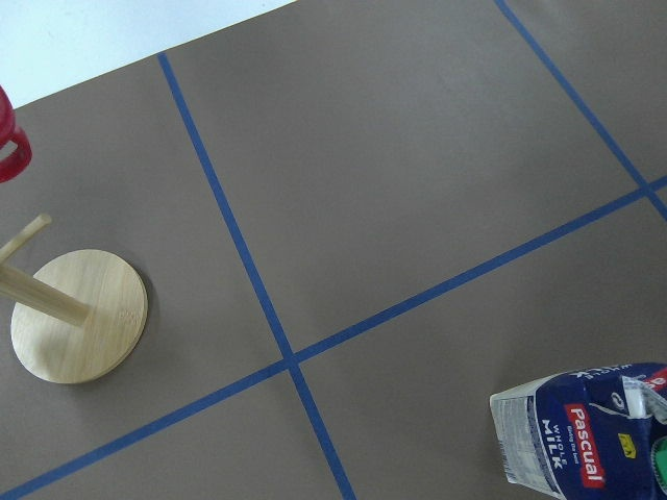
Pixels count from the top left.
Could you estimate how far pixel (329, 217) is from the camera?
A. 495 millimetres
B. 230 millimetres
Answer: A
Tell me the distance from the viewpoint to pixel (149, 311).
A. 466 millimetres
B. 222 millimetres
Answer: A
From pixel (67, 179), how far is pixel (484, 39)?
A. 496 millimetres
B. 940 millimetres
Answer: A
Who's closer to the camera, pixel (558, 121) or pixel (527, 364)?
A. pixel (527, 364)
B. pixel (558, 121)
Answer: A
